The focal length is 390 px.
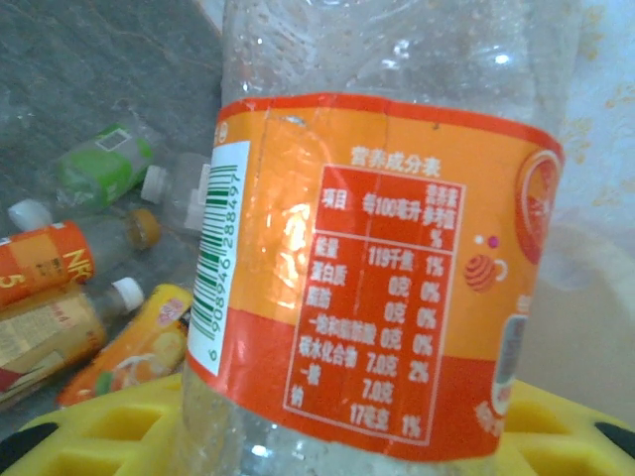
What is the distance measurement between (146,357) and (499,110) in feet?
1.091

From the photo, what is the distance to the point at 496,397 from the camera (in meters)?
0.054

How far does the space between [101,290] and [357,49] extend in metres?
0.358

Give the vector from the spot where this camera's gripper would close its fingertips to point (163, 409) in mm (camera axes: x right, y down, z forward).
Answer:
(-29, -4, -25)

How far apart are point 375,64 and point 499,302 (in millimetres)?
40

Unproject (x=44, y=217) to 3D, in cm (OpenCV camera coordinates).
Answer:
(-25.4, -1.6, 35.2)

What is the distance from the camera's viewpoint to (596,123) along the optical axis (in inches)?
14.34

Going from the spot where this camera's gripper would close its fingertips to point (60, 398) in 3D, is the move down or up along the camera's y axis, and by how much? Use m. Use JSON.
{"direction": "down", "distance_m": 0.088}

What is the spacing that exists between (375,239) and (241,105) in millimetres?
33

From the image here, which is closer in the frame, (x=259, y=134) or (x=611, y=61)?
(x=259, y=134)

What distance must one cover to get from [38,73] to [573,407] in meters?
0.597

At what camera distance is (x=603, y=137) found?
0.364m

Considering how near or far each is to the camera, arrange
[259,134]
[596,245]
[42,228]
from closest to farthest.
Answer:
[259,134] → [596,245] → [42,228]

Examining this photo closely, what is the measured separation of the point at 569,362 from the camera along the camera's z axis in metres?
0.337

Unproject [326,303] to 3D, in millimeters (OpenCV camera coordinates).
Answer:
(1, 9, 52)

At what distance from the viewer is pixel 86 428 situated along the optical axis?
2.46 inches

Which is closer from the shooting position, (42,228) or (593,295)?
(593,295)

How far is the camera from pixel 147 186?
418mm

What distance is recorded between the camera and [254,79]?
0.067 m

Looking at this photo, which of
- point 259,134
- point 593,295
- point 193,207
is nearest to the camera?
point 259,134

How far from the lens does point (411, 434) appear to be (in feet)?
0.166

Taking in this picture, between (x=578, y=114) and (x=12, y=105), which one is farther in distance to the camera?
(x=12, y=105)

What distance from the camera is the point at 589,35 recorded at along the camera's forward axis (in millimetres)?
347

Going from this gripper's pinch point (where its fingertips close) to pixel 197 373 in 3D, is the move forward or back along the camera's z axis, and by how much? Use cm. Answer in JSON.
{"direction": "back", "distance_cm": 3.1}

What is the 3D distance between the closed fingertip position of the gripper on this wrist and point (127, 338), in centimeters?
28.5

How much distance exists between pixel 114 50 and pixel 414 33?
0.611m

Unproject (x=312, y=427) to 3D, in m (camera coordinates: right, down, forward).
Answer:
(-0.001, 0.026, 0.052)
